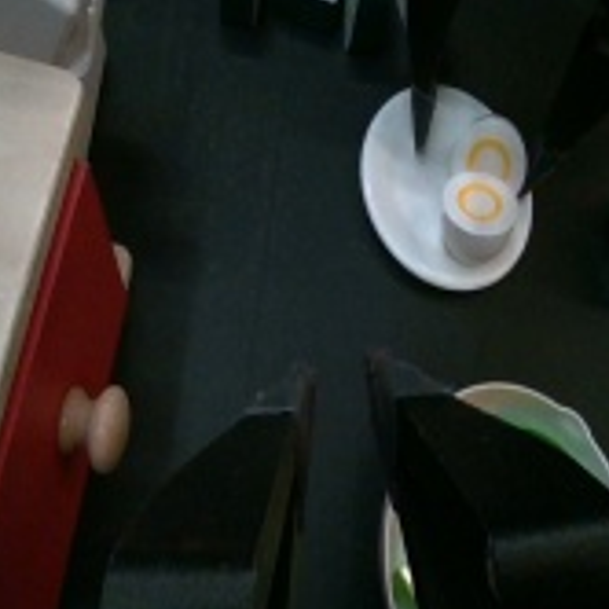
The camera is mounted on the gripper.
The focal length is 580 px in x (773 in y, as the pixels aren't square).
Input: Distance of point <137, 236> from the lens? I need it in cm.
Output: 28.2
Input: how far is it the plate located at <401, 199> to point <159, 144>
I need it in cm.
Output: 12.7
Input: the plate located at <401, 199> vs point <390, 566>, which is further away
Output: plate located at <401, 199>
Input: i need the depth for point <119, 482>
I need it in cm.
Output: 25.1
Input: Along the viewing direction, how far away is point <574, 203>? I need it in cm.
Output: 31.6
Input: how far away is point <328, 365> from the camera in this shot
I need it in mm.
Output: 275
